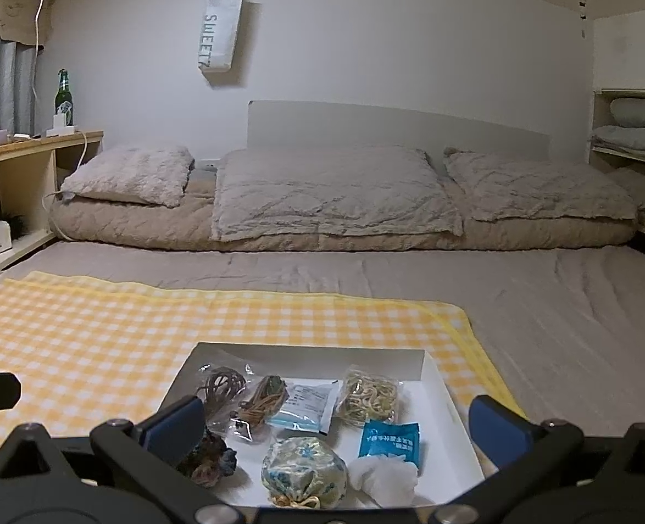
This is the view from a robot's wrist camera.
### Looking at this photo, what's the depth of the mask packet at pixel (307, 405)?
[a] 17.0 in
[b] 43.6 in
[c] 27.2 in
a

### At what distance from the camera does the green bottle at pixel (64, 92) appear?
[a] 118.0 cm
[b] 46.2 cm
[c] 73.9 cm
a

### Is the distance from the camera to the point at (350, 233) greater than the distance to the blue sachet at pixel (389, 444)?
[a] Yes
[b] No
a

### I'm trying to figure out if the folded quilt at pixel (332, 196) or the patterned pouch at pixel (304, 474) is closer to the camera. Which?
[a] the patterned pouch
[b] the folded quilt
a

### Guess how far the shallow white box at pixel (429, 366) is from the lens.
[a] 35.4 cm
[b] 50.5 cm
b

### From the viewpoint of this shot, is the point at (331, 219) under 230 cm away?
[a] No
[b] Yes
b

